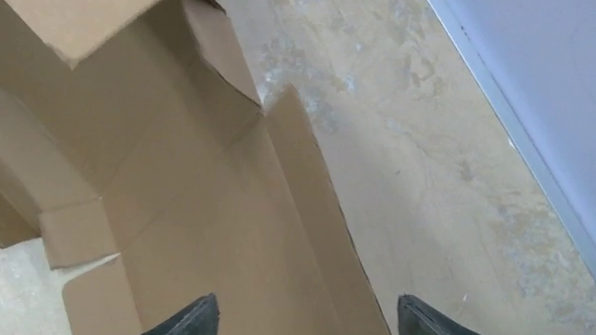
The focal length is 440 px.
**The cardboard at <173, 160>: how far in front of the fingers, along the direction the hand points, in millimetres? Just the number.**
154

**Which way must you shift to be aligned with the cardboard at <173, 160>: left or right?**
left

